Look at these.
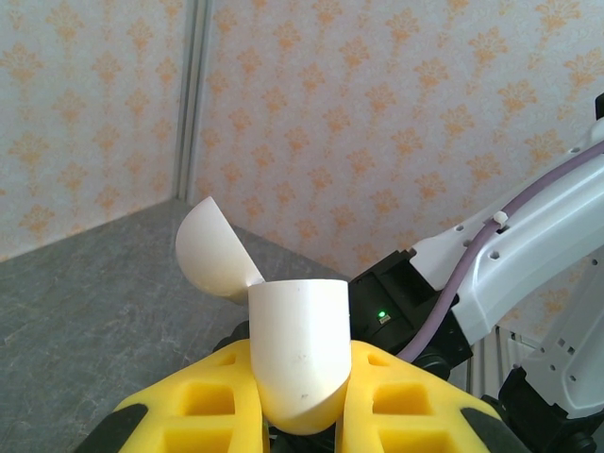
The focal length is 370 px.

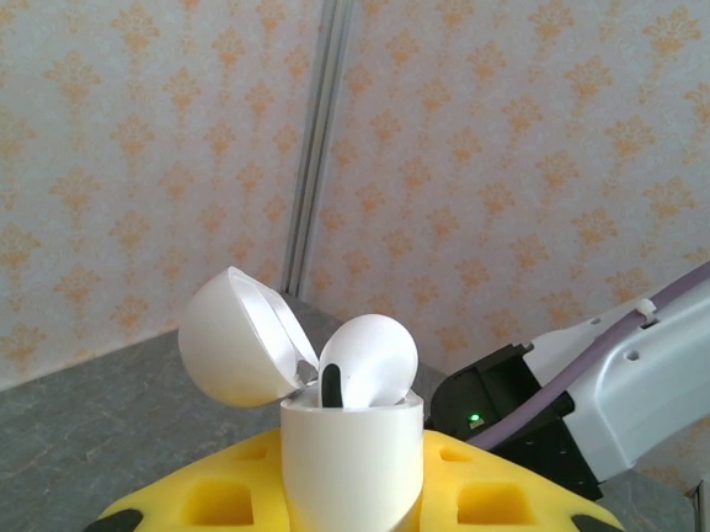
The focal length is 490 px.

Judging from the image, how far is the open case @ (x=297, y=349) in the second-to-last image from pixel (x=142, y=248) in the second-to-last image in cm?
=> 68
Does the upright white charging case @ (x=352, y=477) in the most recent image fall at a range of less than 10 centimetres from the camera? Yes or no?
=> yes
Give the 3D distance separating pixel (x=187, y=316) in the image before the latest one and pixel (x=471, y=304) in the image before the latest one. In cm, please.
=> 44
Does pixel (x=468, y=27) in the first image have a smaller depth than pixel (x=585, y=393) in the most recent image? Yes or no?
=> no
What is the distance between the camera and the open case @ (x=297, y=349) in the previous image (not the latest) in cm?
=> 7
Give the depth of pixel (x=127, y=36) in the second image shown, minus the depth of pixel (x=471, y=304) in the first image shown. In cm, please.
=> 34
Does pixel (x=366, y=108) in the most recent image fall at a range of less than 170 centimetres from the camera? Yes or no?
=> yes
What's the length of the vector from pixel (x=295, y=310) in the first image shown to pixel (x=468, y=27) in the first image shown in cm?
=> 68
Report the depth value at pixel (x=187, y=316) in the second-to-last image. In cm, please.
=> 56
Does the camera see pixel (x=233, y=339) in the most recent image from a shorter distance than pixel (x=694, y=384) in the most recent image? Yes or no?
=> yes
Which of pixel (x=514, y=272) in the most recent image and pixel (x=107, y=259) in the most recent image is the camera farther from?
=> pixel (x=514, y=272) in the most recent image
